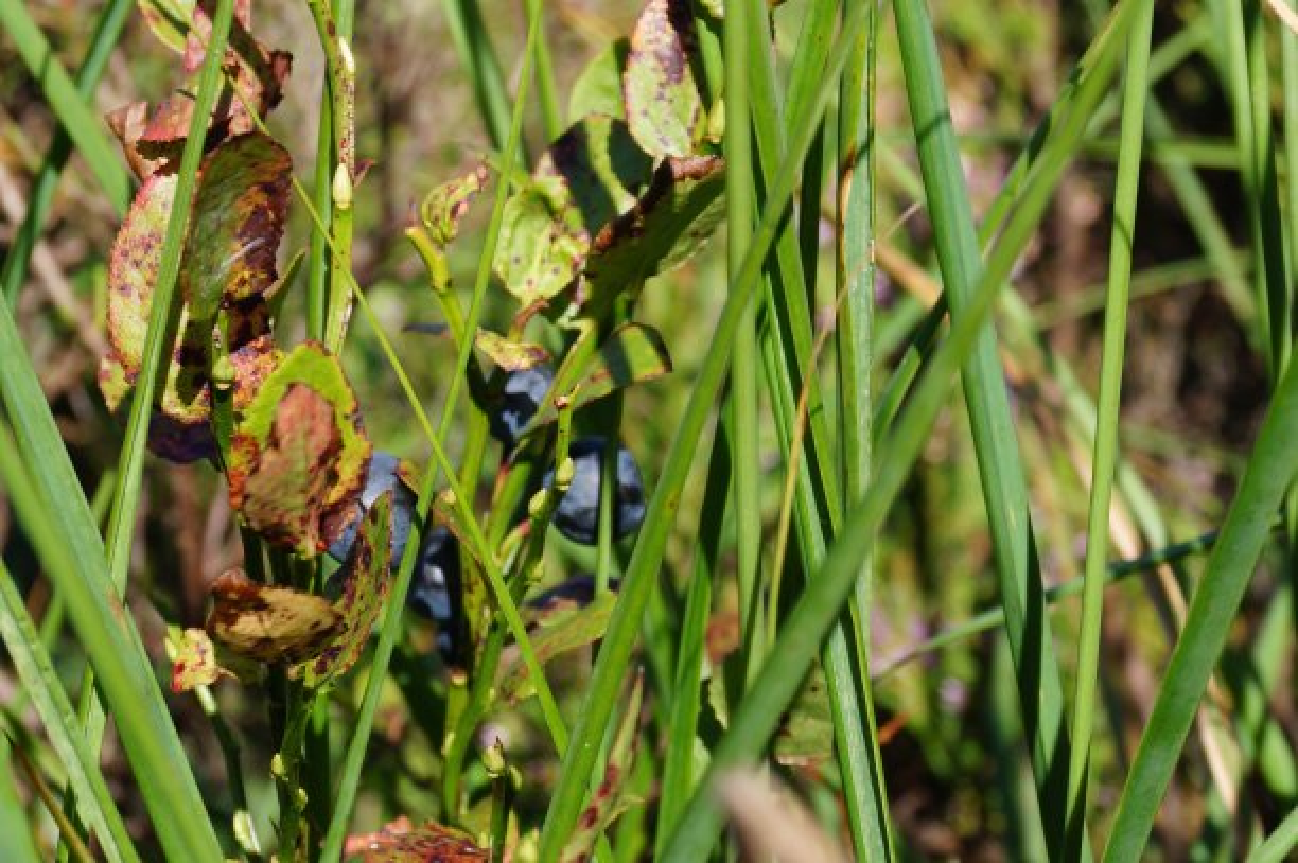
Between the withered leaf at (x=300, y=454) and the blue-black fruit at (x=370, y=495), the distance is 2.0 cm.
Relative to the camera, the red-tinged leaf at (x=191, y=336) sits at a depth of 14.5 cm.
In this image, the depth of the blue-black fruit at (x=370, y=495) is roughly 15.5 cm.
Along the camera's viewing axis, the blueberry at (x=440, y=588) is 16.4 cm out.
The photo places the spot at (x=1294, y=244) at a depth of 18.0 cm.
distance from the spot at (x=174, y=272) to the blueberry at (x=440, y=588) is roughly 3.5 cm
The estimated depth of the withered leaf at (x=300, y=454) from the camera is 13.5 cm.
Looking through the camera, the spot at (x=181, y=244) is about 13.9 cm away.
